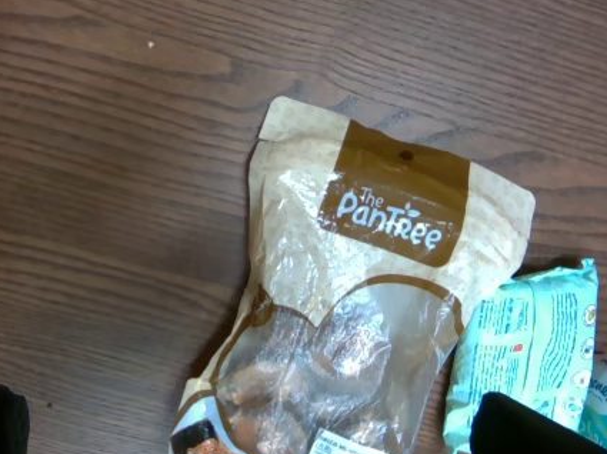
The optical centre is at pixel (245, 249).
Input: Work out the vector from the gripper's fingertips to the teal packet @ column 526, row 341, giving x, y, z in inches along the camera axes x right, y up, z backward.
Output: [6.2, -0.7, -6.2]
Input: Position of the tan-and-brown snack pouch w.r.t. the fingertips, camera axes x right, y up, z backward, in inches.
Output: [2.9, 1.8, -5.4]
